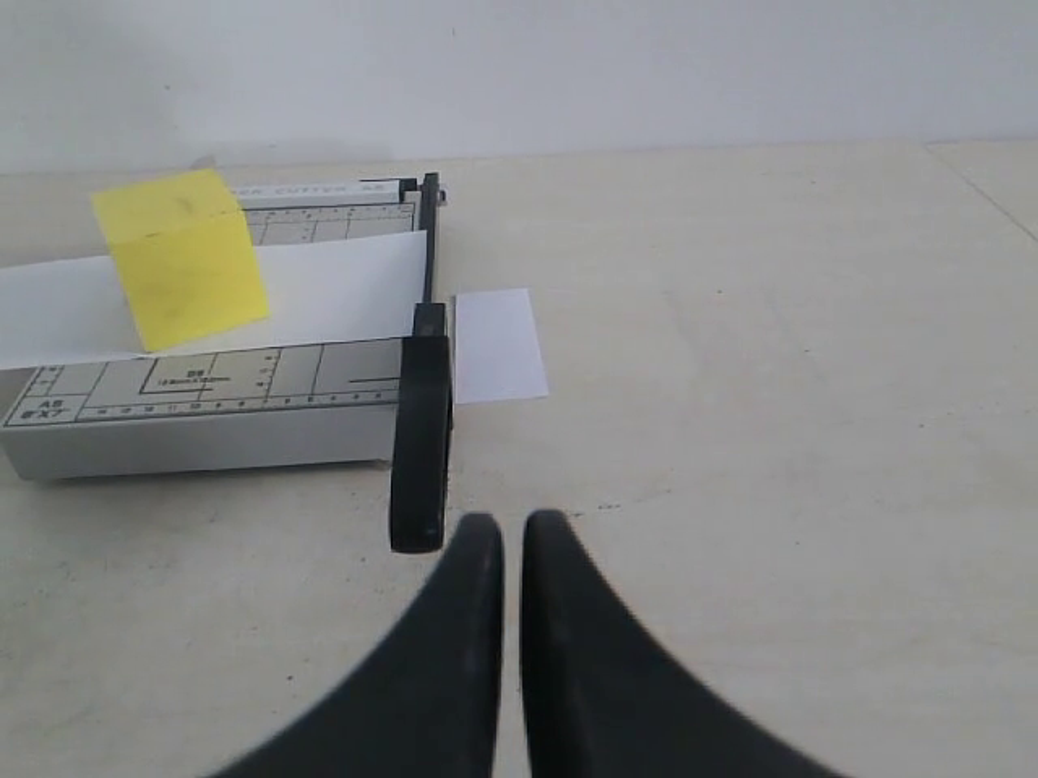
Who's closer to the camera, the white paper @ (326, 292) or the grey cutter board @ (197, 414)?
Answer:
grey cutter board
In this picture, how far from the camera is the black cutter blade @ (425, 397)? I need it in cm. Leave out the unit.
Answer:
29.8
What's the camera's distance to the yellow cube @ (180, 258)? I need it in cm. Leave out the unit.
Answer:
36.7
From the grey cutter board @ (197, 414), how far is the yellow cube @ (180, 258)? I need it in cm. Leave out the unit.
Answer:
7.3
